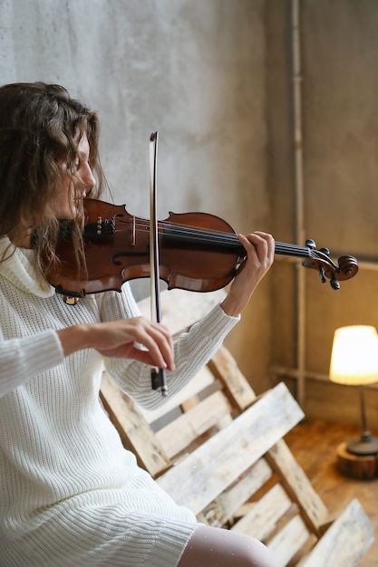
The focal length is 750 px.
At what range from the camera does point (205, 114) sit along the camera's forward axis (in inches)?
122

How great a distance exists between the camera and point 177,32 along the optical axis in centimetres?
288

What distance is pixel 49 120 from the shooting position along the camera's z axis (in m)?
1.54

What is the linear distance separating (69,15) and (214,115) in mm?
910

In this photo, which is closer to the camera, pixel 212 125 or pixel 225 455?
pixel 225 455

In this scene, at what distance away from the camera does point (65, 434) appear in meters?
1.65

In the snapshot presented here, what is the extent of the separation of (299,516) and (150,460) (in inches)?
29.2

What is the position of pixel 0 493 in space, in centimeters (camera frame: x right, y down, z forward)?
(-40, 45, 159)

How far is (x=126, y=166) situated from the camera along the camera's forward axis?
2.70 m

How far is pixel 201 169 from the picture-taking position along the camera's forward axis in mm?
3111

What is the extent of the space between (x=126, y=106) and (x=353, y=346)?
1374 millimetres

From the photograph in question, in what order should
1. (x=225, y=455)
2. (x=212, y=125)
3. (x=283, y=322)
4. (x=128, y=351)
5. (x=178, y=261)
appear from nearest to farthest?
(x=128, y=351)
(x=178, y=261)
(x=225, y=455)
(x=212, y=125)
(x=283, y=322)

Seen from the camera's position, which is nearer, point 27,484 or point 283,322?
point 27,484

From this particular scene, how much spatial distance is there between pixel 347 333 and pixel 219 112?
43.0 inches

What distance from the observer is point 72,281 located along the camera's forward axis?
1.59m

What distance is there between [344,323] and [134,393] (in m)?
1.99

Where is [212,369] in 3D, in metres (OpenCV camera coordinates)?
(0.08, 0.31, 2.66)

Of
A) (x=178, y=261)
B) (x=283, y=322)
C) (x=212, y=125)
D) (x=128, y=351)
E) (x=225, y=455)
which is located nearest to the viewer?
(x=128, y=351)

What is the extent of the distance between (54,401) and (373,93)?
2225 millimetres

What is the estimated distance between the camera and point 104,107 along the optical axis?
8.46 ft

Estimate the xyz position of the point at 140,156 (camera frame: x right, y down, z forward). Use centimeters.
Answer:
(-18, -47, 274)

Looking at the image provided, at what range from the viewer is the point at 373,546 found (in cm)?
267

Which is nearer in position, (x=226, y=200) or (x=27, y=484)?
(x=27, y=484)
